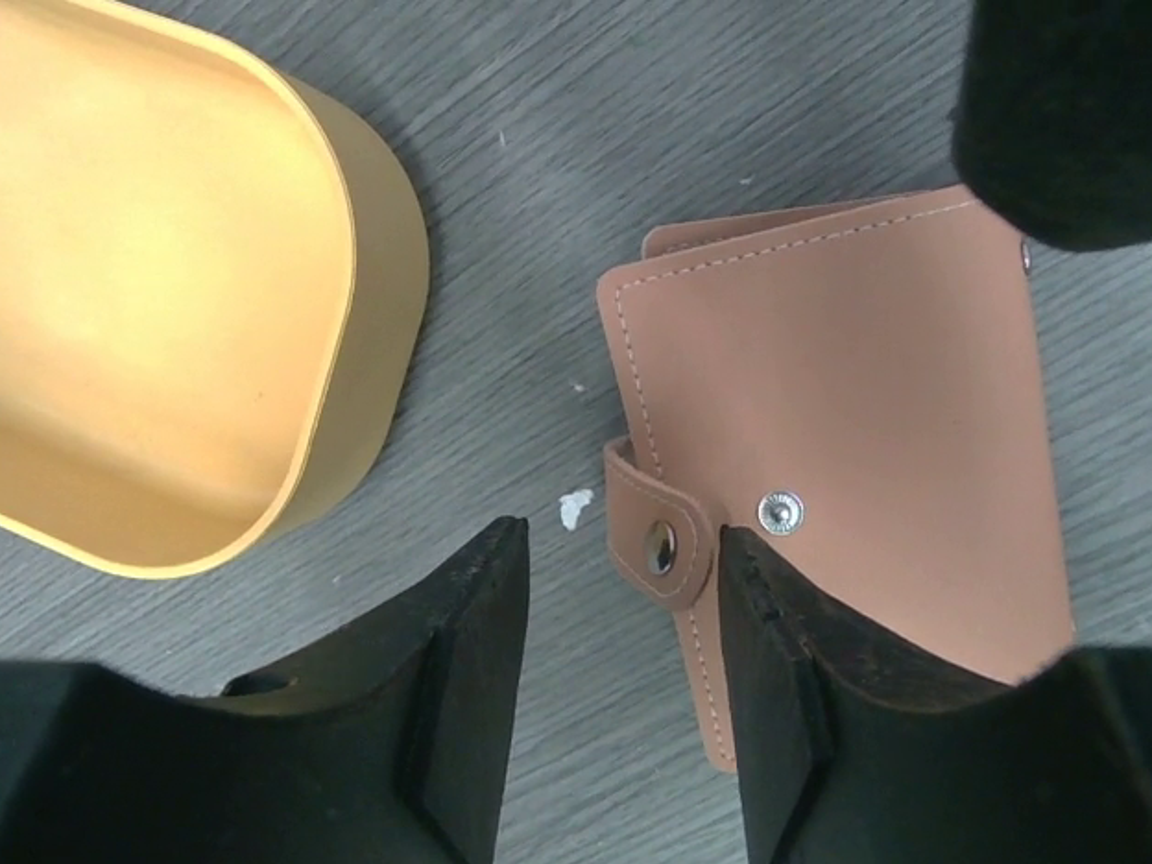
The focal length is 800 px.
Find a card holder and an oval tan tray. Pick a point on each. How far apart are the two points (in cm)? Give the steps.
Card holder: at (820, 331), depth ≈ 14.6 cm
Oval tan tray: at (146, 414), depth ≈ 19.3 cm
Offset in the image plane ≈ 15.4 cm
Depth offset = 19.3 - 14.6 = 4.7 cm
Straight-line distance = sqrt(offset in the image plane^2 + depth offset^2) = sqrt(15.4^2 + 4.7^2) = 16.1 cm
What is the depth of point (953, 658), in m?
0.153
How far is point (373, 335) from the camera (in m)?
0.151
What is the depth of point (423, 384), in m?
0.183
